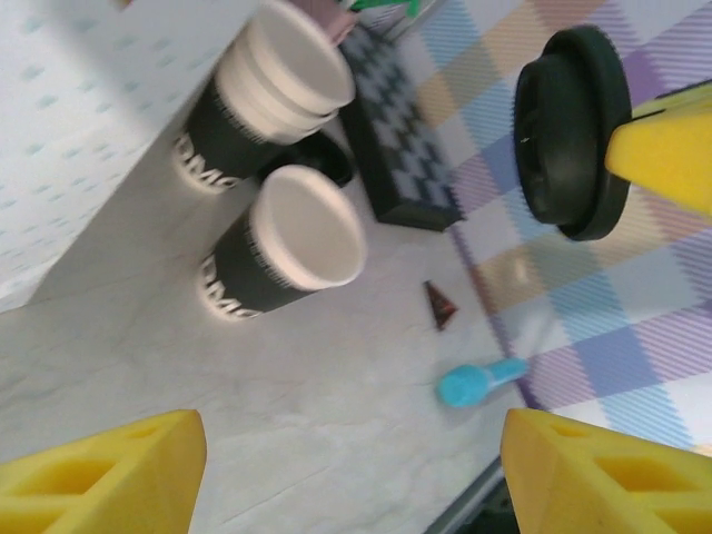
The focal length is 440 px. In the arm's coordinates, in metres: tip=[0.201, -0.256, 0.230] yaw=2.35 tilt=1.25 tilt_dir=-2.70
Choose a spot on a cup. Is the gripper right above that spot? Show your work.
Cup: at (307, 241)
Going straight down, the gripper lands at: (42, 531)
Offset right in the image ≈ 0.075 m
Offset up in the image ≈ 0.172 m
Image right, in the arm's axes = (cos(yaw), sin(yaw)) = (cos(2.35), sin(2.35)) = (-0.703, 0.711)
Image up, in the arm's axes = (-sin(yaw), cos(yaw)) = (-0.711, -0.703)
Move = offset right × image right + offset up × image up = 0.075 × (-0.703, 0.711) + 0.172 × (-0.711, -0.703) = (-0.175, -0.068) m
Goal = tip + move = (0.201, -0.256) + (-0.175, -0.068) = (0.026, -0.324) m
Distance to move = √((-0.175)² + (-0.068)²) = 0.188 m
Lined up (within 0.02 m)? 0.188 ≥ 0.02, so no
